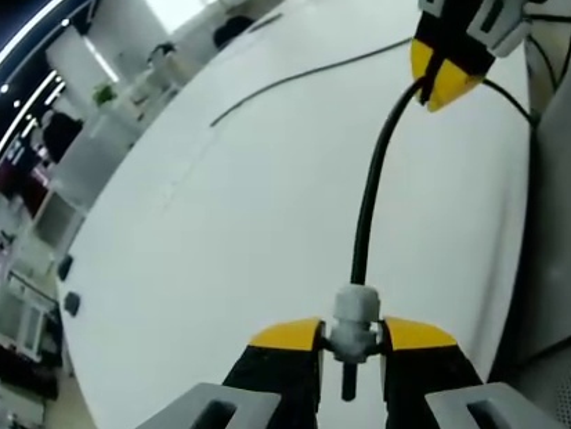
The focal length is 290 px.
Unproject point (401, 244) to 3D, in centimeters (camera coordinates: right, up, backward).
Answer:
(10.6, -2.9, -25.5)

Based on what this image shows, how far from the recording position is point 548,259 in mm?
166

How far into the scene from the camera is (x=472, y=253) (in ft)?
0.690

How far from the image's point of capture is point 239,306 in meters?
0.320

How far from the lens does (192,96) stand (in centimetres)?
92.7

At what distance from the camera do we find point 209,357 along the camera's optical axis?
30.4cm

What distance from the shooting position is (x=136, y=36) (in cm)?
321.8

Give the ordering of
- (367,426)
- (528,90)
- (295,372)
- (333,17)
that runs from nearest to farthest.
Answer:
(295,372)
(367,426)
(528,90)
(333,17)

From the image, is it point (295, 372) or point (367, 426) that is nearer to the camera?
point (295, 372)

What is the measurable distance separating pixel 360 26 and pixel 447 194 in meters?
0.553

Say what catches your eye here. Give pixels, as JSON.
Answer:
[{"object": "black cable", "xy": [373, 179]}, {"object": "grey cable gland", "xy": [356, 312]}]

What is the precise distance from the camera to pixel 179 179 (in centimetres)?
58.8

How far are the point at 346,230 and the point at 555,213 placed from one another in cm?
20.9

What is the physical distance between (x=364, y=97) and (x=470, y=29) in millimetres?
303

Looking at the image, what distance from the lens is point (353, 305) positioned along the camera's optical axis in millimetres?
114

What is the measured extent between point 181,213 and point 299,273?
11.29 inches

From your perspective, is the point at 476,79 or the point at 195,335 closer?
the point at 476,79

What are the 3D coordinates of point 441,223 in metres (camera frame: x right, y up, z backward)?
(0.142, -0.010, -0.241)
